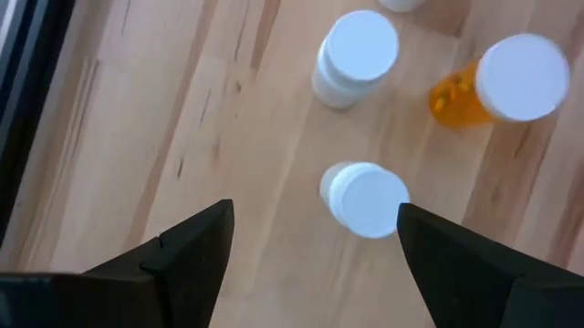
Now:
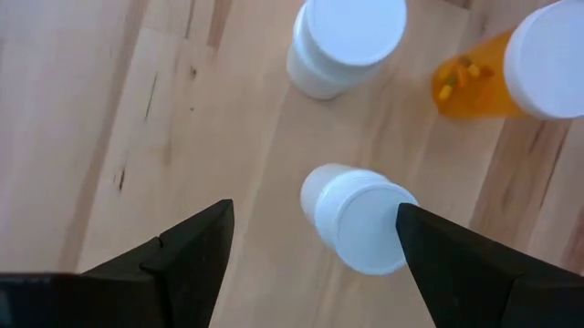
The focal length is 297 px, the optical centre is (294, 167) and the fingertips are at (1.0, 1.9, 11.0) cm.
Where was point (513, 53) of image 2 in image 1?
[482, 74]
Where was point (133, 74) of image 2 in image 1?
[193, 89]
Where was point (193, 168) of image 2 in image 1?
[234, 164]
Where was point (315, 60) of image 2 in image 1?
[332, 76]
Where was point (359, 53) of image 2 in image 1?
[365, 70]
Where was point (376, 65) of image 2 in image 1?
[378, 80]
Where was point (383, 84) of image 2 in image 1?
[389, 96]
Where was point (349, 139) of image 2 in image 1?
[360, 142]
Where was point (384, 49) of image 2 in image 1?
[384, 67]
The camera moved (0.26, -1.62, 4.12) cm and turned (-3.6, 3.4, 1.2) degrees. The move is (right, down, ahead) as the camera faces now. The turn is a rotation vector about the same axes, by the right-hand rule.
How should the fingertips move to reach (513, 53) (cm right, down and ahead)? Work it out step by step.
Same point in image 1: (482, 74)
Lens distortion: small
With the camera's turn undone = (482, 74) rotated by (3.6, -3.4, -1.2) degrees = (460, 53)
Parallax in x = 460 − 513 = -53 px
Pixels from centre = 460 − 294 = 166 px
Depth = (focal length × move right − pixels from centre × move ahead) ÷ parallax = (297 × 0.26 − 166 × 4.12) ÷ (-53) = (77.22 − 683.92) ÷ (-53) = -606.7 ÷ (-53) = 11.4 cm
Right of the camera = (x − centre x) × depth ÷ focal length = (513 − 294) × 11.4 ÷ 297 = 8.4 cm
Down from the camera = (y − centre y) × depth ÷ focal length = (53 − 167) × 11.4 ÷ 297 = -4.4 cm
From the fingertips = (right, down, depth) − fingertips = (8.4, -4.4, 11.4) − (1.0, 1.9, 11.0) = (7.4, -6.3, 0.4) cm
Is that point where the fingertips would close? no
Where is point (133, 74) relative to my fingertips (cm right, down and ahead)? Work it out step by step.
Same point in image 1: (193, 89)
Lens distortion: small
With the camera's turn undone = (193, 89) rotated by (3.6, -3.4, -1.2) degrees = (169, 69)
Parallax in x = 169 − 133 = 36 px
Pixels from centre = 169 − 294 = -125 px
Depth = (focal length × move right − pixels from centre × move ahead) ÷ parallax = (297 × 0.26 − (-125) × 4.12) ÷ 36 = (77.22 − (-515)) ÷ 36 = 592.22 ÷ 36 = 16.5 cm
Right of the camera = (x − centre x) × depth ÷ focal length = (133 − 294) × 16.5 ÷ 297 = -8.9 cm
Down from the camera = (y − centre y) × depth ÷ focal length = (74 − 167) × 16.5 ÷ 297 = -5.2 cm
From the fingertips = (right, down, depth) − fingertips = (-8.9, -5.2, 16.5) − (1.0, 1.9, 11.0) = (-9.9, -7.1, 5.5) cm
Is that point where the fingertips would close? no
